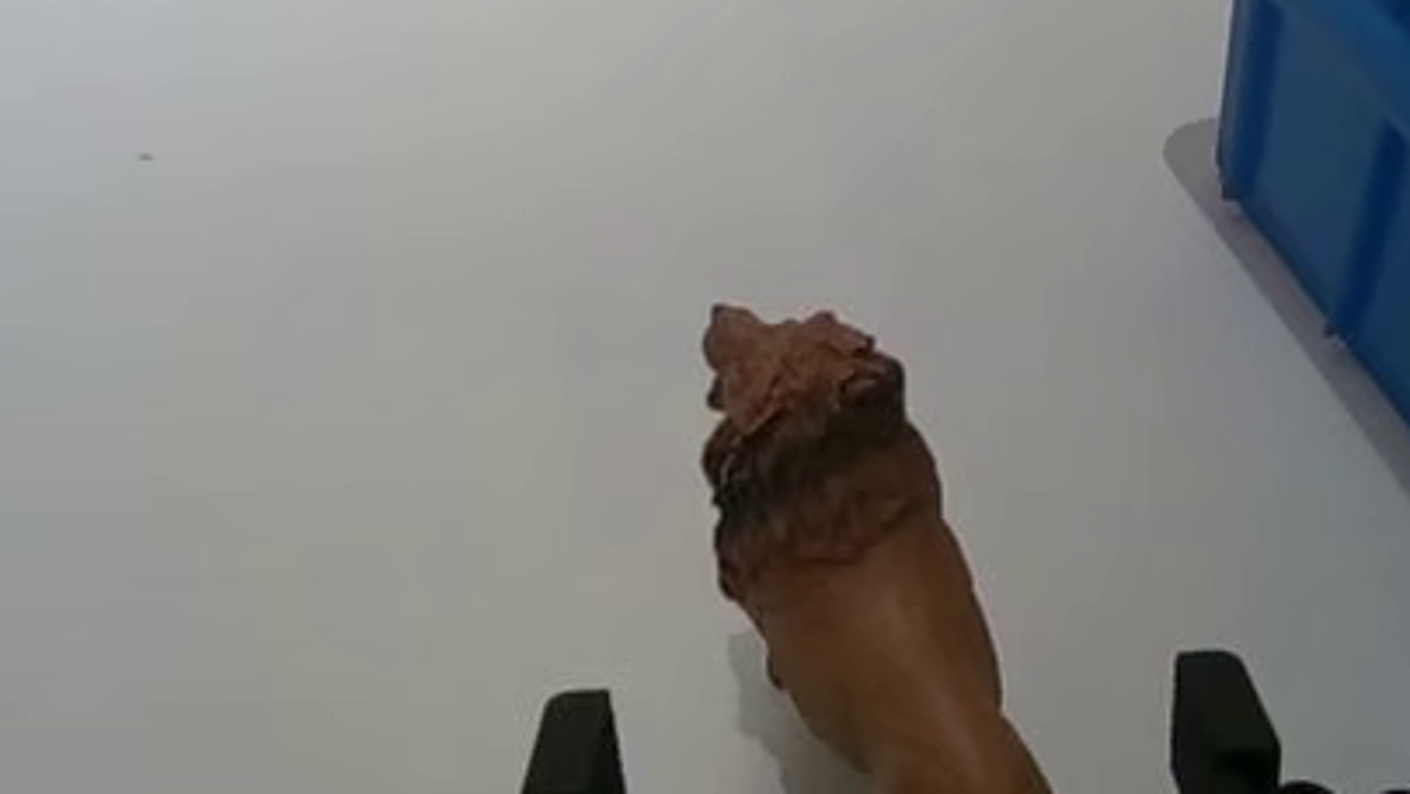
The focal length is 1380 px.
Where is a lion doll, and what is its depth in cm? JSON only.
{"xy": [858, 607], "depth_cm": 17.1}
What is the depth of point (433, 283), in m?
0.29
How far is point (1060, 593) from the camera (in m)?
0.23
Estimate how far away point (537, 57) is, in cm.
35.3
